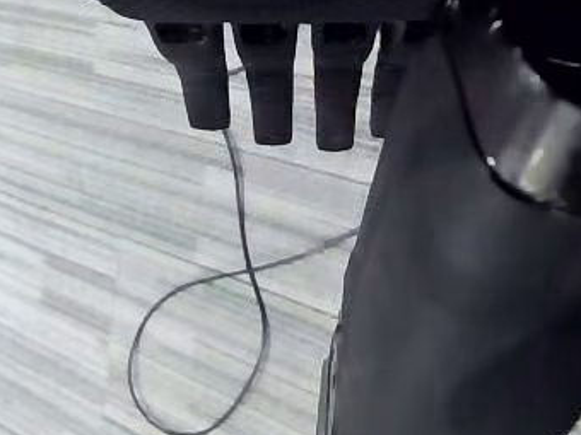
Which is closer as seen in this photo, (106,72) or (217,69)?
(217,69)

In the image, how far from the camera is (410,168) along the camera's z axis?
0.220 ft

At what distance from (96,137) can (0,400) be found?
0.64 metres

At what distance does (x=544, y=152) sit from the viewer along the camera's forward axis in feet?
0.16

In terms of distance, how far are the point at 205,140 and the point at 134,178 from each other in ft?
0.52

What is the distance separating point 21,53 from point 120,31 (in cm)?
23.1

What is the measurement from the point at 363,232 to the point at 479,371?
30 mm

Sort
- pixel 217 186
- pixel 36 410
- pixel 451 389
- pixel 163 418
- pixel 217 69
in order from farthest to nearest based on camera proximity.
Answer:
pixel 36 410
pixel 163 418
pixel 217 186
pixel 217 69
pixel 451 389

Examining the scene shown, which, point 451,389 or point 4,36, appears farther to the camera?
point 4,36

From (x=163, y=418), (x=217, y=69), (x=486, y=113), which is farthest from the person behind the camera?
(x=163, y=418)

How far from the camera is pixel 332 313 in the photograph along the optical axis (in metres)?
0.74

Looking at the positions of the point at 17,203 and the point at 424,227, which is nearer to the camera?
the point at 424,227

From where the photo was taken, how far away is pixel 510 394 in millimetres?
73

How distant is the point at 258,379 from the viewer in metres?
0.82

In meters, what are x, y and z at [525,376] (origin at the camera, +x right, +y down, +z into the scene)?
(0.032, 0.022, 0.070)

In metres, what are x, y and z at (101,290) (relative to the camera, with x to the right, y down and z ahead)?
(-0.325, 0.126, 0.957)

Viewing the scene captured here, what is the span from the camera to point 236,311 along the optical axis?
0.82 m

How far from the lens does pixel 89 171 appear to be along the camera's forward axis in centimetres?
91.3

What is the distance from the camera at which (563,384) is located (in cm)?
7.0

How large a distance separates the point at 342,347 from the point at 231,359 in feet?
2.54

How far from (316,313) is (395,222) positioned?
2.267 ft

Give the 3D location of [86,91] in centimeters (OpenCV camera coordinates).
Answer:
(-33.2, -20.8, 87.8)

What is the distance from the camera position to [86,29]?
0.85 m
